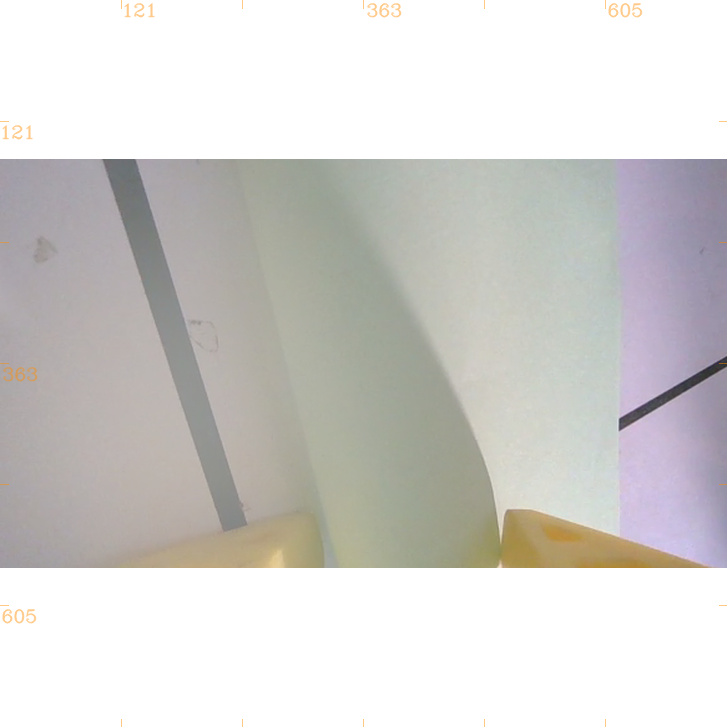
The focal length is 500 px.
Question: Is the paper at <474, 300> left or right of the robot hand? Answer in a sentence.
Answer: Horizontally, the paper at <474, 300> is offset from the gripper to the right.

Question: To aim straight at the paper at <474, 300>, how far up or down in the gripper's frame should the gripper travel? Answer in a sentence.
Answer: In the gripper's own frame, the paper at <474, 300>'s up/down displacement from the approach line is 3.8 cm up.

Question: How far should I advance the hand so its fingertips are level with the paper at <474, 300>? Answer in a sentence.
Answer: Measured along the approach axis, the fingertips are short of the paper at <474, 300> by 2.4 cm.

